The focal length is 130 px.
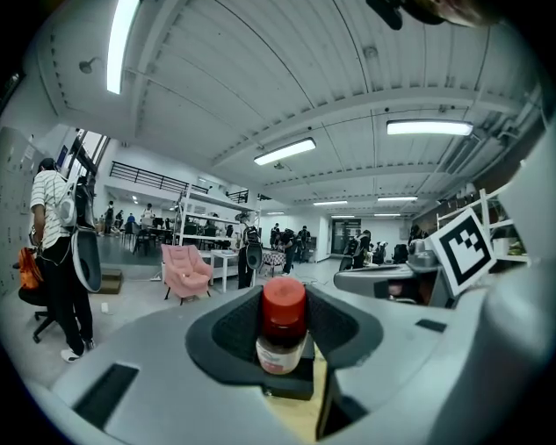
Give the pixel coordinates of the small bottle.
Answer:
(282, 332)

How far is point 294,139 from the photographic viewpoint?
83.36 inches

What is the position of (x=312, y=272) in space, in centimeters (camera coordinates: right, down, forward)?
(114.3, 168.3, 421.0)

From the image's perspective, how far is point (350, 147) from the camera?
208.3 centimetres

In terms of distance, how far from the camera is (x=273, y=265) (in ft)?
11.83

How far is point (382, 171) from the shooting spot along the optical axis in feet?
7.99

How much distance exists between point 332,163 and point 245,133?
76.79 inches

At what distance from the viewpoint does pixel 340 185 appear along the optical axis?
3.77m

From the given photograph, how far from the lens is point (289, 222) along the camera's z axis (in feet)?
18.41

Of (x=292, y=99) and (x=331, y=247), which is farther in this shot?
(x=331, y=247)

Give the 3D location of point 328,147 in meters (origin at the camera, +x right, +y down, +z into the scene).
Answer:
(0.960, -1.429, 2.205)

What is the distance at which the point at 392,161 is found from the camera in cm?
214.4

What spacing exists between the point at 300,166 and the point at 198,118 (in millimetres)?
2335

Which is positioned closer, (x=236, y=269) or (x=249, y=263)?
(x=249, y=263)

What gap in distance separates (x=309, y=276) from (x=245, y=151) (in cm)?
366.2

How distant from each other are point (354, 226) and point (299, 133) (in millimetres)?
4797

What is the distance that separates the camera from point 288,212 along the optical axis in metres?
5.69

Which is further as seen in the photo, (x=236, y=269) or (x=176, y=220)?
(x=236, y=269)
